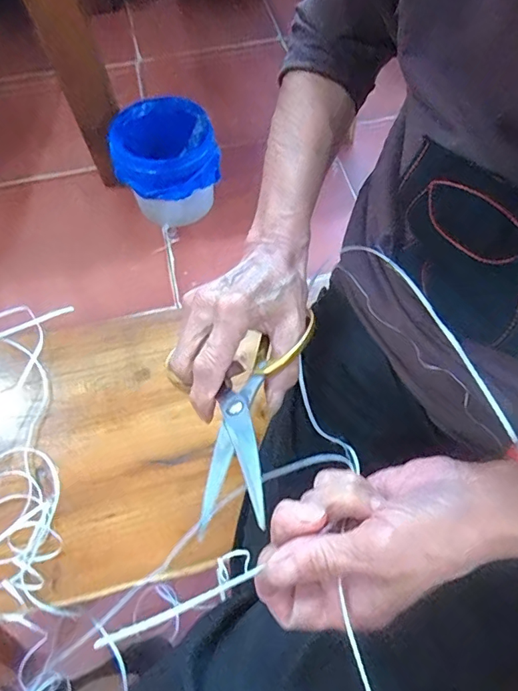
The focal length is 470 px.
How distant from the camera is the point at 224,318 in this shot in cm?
28.0

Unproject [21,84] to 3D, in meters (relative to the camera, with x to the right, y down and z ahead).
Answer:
(-0.749, -0.821, 1.446)

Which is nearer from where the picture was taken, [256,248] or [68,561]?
[256,248]

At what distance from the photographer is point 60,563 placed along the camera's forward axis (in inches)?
16.04

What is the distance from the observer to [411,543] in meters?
0.195

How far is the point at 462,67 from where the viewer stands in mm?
218

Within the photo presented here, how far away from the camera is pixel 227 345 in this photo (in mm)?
282

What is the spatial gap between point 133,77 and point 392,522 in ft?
5.619

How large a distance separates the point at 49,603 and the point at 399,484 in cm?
32.9

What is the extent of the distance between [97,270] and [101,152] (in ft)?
1.049

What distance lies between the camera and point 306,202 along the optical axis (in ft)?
1.100

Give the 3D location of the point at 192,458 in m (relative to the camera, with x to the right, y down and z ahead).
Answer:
(-0.063, 0.107, 0.446)

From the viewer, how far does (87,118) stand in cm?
113.1

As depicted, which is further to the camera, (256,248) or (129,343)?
(129,343)

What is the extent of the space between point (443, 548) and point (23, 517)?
1.220 feet

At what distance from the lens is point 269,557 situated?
0.218 m

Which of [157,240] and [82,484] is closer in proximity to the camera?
[82,484]

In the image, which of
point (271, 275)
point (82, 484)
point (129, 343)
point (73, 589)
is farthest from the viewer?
point (129, 343)

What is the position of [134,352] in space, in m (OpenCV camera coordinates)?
(-0.134, 0.007, 0.502)

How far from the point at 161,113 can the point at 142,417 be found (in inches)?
33.98

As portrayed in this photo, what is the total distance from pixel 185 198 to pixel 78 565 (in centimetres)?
86.3

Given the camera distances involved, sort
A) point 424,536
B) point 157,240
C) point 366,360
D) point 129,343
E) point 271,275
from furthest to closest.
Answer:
point 157,240
point 129,343
point 366,360
point 271,275
point 424,536

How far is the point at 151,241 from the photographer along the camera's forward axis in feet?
4.067
